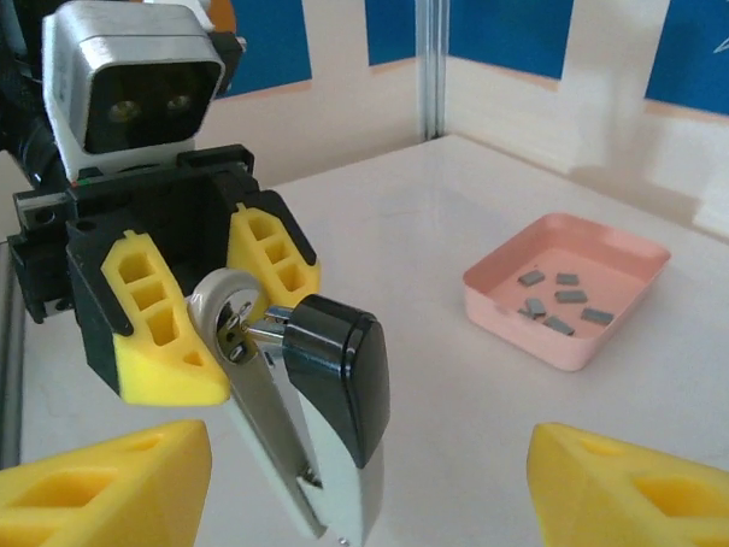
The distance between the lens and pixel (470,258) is 54.0 cm.
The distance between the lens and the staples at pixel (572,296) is 46.4 cm.
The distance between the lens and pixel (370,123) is 86.6 cm.
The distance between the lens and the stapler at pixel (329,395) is 14.9 cm.
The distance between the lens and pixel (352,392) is 14.5 cm.
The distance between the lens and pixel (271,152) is 79.3 cm.
